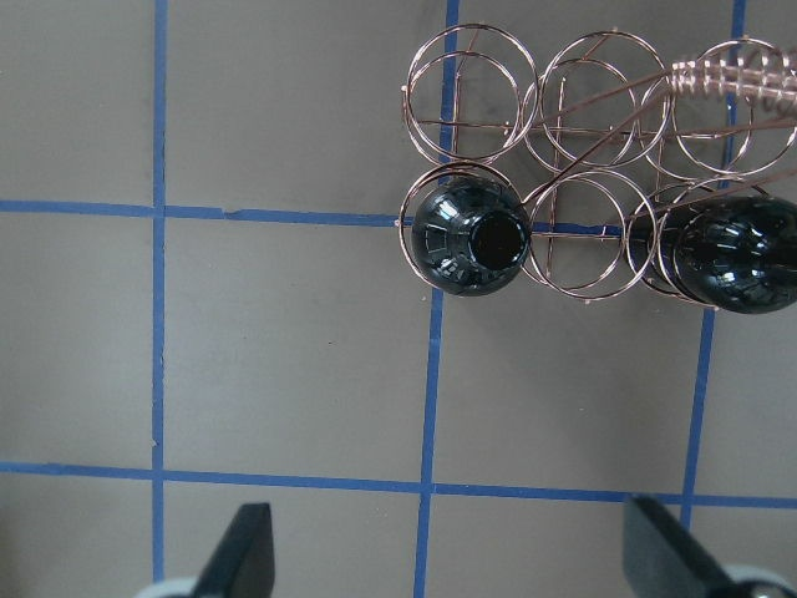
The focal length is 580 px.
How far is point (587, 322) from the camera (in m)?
0.506
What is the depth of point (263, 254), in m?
0.501
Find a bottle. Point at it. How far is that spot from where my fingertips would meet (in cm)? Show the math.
Where the fingertips would meet: pixel (444, 511), depth ≈ 16.0 cm
Bottle: pixel (471, 227), depth ≈ 24.8 cm
Forward = object depth - fingertip depth = 24.8 - 16.0 = 8.8 cm
Right of the fingertips ≈ 1.7 cm
Down from the fingertips ≈ -8.9 cm
Distance = √(forward² + right² + down²) = √(8.8² + 1.7² + (-8.9)²) = 12.6 cm
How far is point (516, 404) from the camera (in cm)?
51.6
